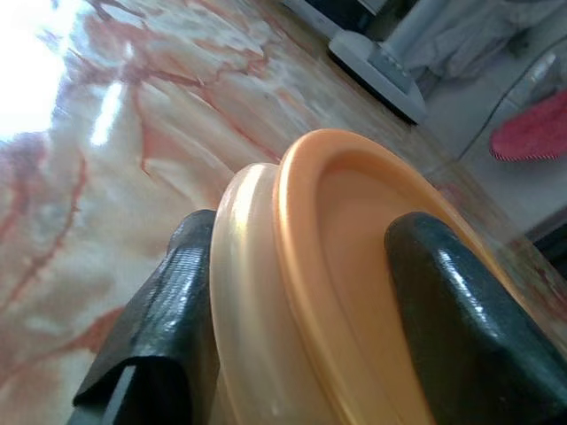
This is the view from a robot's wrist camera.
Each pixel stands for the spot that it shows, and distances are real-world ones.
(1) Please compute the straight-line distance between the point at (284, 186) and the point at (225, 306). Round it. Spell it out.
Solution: three centimetres
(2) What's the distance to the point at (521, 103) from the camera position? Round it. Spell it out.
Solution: ninety-seven centimetres
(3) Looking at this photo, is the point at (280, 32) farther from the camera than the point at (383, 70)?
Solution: nope
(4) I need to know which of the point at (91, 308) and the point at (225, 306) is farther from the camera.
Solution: the point at (91, 308)
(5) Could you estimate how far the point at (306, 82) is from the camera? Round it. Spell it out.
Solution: forty-two centimetres
